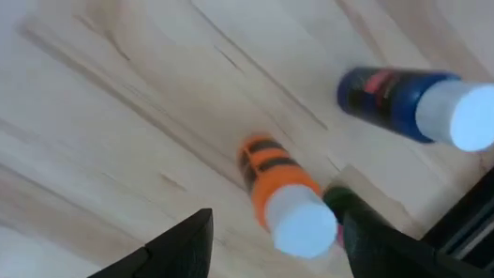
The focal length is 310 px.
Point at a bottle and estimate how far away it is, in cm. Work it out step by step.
Pixel: (433, 107)
Edge pixels: (414, 139), (430, 72)
Size in pixels = √((430 - 414)² + (139 - 72)²) = 69 px
Actual size ≈ 3.1 cm
Depth = focal length × actual size / size in pixels = 310 × 3.1 / 69 = 13.9 cm
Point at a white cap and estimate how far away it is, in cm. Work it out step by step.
Pixel: (462, 109)
Edge pixels: (459, 149), (465, 82)
Size in pixels = √((465 - 459)² + (149 - 82)²) = 67 px
Actual size ≈ 2.7 cm
Depth = focal length × actual size / size in pixels = 310 × 2.7 / 67 = 12.5 cm
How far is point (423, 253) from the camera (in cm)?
7.1
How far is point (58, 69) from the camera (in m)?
0.177
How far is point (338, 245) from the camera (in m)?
0.255
